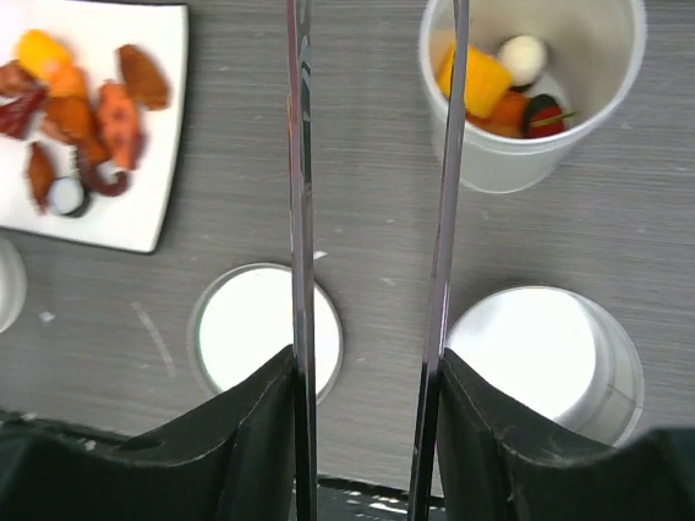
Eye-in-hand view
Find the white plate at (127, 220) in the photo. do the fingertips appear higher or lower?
Lower.
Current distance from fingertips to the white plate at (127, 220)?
Approximately 36.0 cm.
